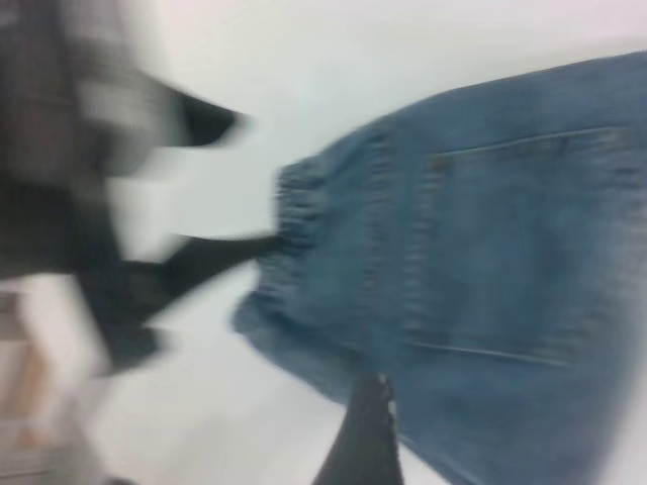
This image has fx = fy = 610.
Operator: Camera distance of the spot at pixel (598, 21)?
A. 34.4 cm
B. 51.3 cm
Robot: A. 34.4 cm
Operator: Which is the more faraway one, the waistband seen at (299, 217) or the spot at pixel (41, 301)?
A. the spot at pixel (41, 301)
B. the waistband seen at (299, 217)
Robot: A. the spot at pixel (41, 301)
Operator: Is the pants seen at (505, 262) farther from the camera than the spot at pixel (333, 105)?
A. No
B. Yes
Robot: A. No
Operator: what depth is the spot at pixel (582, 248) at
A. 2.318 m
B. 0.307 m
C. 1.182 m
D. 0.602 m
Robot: B. 0.307 m
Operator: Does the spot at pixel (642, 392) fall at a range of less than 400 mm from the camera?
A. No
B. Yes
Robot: B. Yes
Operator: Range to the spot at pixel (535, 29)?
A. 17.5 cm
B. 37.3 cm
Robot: B. 37.3 cm
